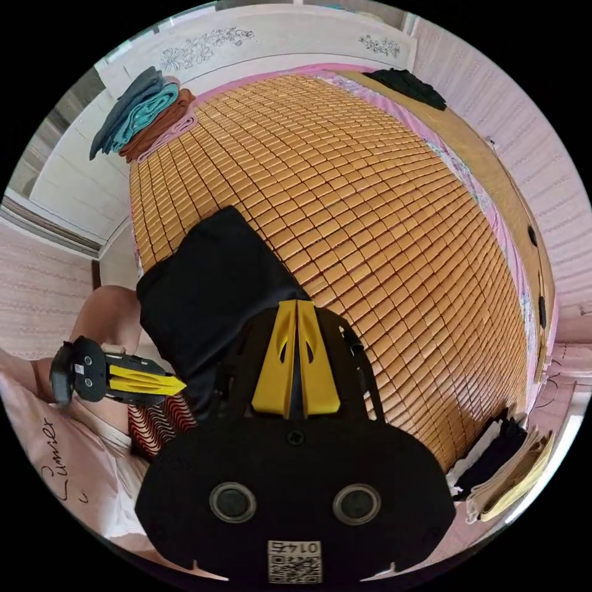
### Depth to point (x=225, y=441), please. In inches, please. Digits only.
1.6

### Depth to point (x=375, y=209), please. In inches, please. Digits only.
8.5

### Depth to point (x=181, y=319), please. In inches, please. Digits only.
8.0

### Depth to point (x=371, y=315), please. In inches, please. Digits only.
8.1

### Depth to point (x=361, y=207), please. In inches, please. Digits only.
8.5

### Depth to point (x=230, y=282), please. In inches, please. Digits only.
8.1

